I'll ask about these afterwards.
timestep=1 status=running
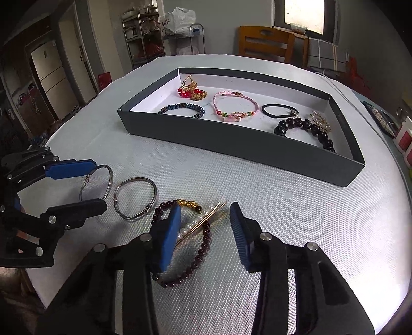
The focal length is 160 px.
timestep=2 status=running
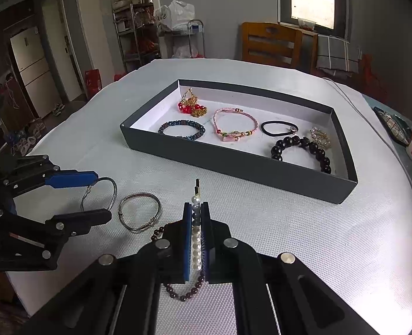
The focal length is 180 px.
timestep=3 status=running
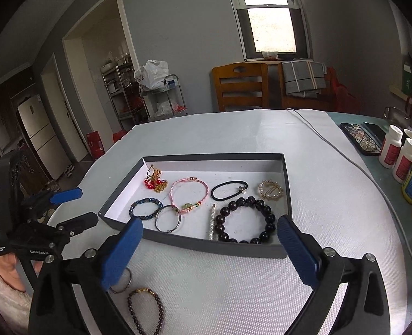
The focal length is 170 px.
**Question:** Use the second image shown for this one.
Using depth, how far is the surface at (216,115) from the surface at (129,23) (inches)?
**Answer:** 96.7

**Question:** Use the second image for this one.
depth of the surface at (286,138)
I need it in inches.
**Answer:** 8.8

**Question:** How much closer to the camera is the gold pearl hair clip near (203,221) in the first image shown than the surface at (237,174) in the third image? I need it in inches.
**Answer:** 7.3

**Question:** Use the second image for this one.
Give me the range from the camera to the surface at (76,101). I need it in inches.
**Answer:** 92.0

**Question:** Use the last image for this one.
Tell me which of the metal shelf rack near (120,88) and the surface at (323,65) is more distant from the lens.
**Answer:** metal shelf rack near (120,88)

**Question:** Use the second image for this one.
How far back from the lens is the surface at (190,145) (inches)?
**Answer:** 7.5

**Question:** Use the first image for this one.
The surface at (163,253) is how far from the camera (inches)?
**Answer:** 2.8

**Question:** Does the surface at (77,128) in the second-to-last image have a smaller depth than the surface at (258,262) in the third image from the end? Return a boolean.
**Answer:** false

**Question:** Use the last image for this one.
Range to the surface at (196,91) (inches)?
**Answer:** 49.7

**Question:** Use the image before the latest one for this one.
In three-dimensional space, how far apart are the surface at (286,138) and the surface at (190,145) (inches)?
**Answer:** 5.1

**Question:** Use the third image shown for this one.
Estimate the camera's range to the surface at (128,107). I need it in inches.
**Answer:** 86.0

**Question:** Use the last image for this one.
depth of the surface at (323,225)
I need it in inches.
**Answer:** 7.2

